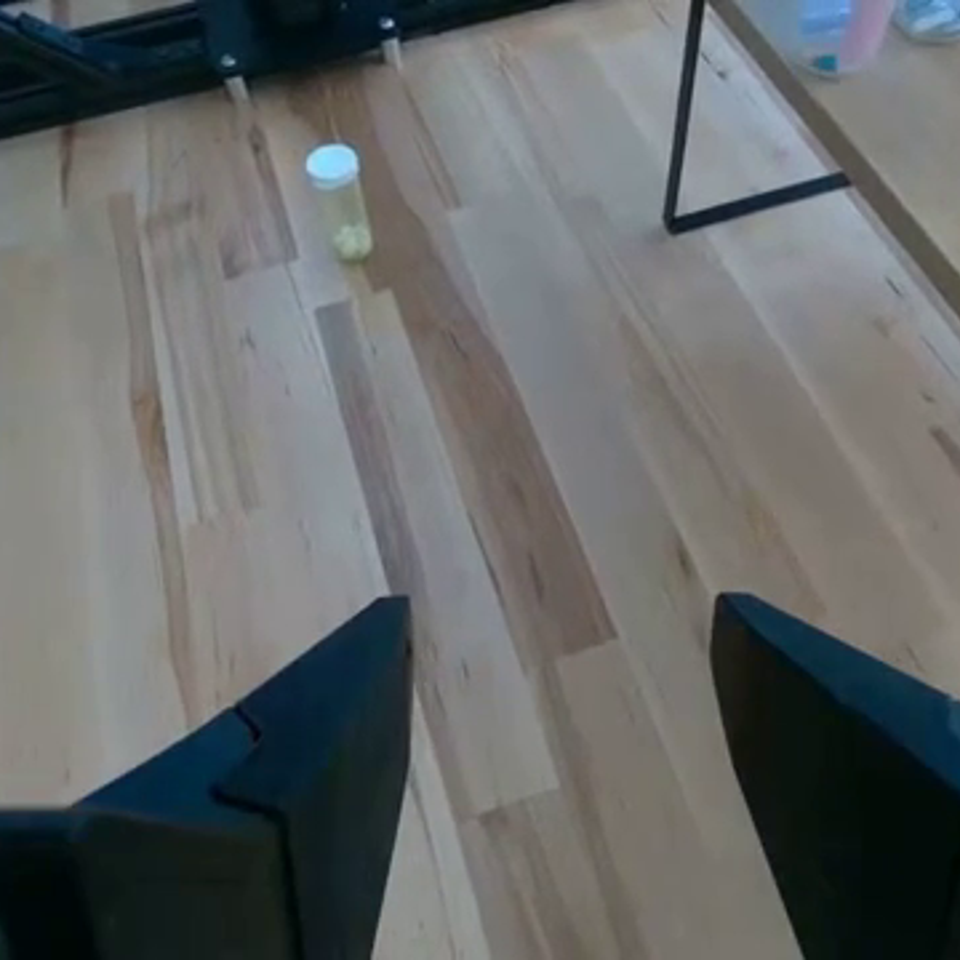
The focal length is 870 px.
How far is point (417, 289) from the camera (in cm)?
47.3
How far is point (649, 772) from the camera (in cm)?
33.9
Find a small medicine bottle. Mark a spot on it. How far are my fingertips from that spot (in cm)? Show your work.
Where the fingertips would meet: at (579, 633), depth ≈ 10.9 cm
Small medicine bottle: at (332, 161), depth ≈ 44.4 cm
Ahead = object depth − fingertip depth = 44.4 − 10.9 = 33.5 cm
Right of the fingertips ≈ -9.5 cm
Down from the fingertips ≈ -18.6 cm
Total distance = √(ahead² + right² + down²) = √(33.5² + (-9.5)² + (-18.6)²) = 39.5 cm
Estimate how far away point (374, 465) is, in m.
0.416
